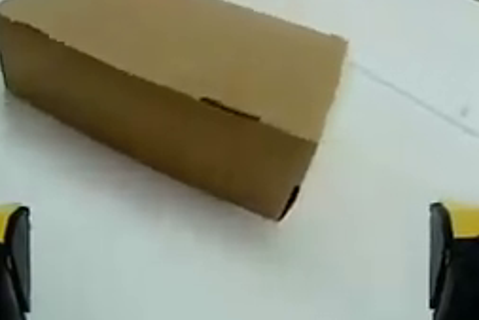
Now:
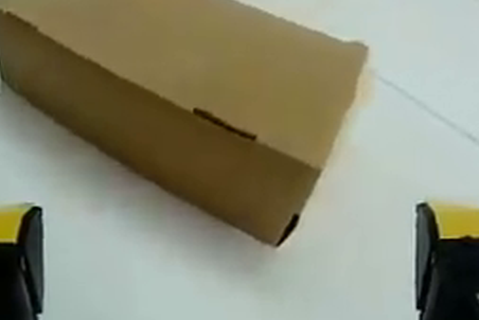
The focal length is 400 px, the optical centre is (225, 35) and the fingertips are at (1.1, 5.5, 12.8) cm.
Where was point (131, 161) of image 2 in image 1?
[133, 152]
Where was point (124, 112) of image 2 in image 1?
[129, 106]
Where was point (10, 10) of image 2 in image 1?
[18, 19]
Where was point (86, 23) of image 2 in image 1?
[90, 27]
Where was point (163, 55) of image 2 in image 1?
[165, 53]
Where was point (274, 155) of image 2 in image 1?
[275, 133]
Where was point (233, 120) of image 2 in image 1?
[237, 105]
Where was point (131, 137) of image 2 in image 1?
[135, 129]
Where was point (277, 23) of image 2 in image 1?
[262, 20]
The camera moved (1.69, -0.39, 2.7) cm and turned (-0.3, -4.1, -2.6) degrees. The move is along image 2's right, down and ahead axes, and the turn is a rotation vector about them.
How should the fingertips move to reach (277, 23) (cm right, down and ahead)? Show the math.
In image 1: (262, 20)
Lens distortion: small
Corrected for the turn = (262, 20) rotated by (0.3, 4.1, 2.6) degrees = (292, 20)
Shift in x = 292 − 277 = 15 px
Pixels from centre = 292 − 225 = 67 px
Depth = (focal length × move right − pixels from centre × move ahead) ÷ shift = (400 × 1.69 − 67 × 2.7) ÷ 15 = (676 − 180.9) ÷ 15 = 495.1 ÷ 15 = 33.0 cm
Right of the camera = (x − centre x) × depth ÷ focal length = (277 − 225) × 33.0 ÷ 400 = 4.3 cm
Down from the camera = (y − centre y) × depth ÷ focal length = (23 − 35) × 33.0 ÷ 400 = -1.0 cm
From the fingertips = (right, down, depth) − fingertips = (4.3, -1.0, 33.0) − (1.1, 5.5, 12.8) = (3.2, -6.5, 20.2) cm
Between the fingers? no
